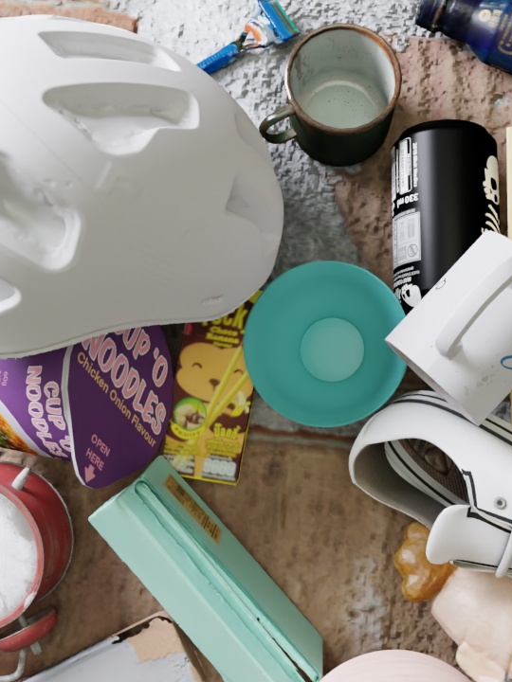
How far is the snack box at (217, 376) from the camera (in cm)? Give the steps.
Endpoints: (259, 292), (229, 484)
Actual span ≈ 14.8 cm
Apparent span = √((259 − 229)² + (484 − 292)²) = 194 px
Focal length ≈ 870 px
Depth = focal length × actual span / apparent span = 870 × 14.8 / 194 = 66.4 cm
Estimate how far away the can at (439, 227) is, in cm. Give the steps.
Endpoints: (414, 125), (418, 303)
Actual span ≈ 13.4 cm
Apparent span = √((418 − 414)² + (303 − 125)²) = 178 px
Depth = focal length × actual span / apparent span = 870 × 13.4 / 178 = 65.5 cm
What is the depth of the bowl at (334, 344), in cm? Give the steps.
Endpoints: (324, 261), (324, 428)
Actual span ≈ 12.5 cm
Apparent span = 428 − 261 = 167 px
Depth = focal length × actual span / apparent span = 870 × 12.5 / 167 = 65.1 cm
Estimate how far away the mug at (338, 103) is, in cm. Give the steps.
Endpoints: (368, 29), (313, 160)
Actual span ≈ 10.8 cm
Apparent span = √((368 − 313)² + (160 − 29)²) = 142 px
Depth = focal length × actual span / apparent span = 870 × 10.8 / 142 = 66.2 cm
